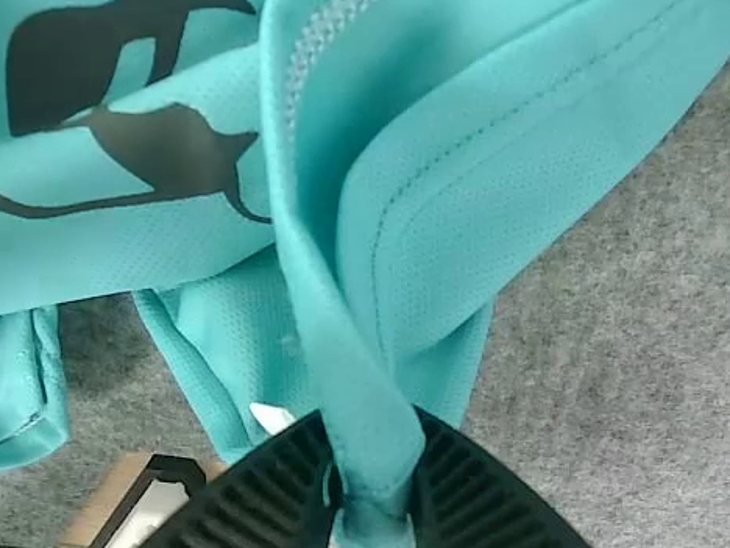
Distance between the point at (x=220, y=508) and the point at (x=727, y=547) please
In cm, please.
19.2 centimeters
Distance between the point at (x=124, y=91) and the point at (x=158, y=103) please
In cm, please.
1.1 centimeters
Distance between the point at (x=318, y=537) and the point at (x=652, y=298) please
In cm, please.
11.9 centimeters
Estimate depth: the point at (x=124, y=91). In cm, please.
16.1 centimeters
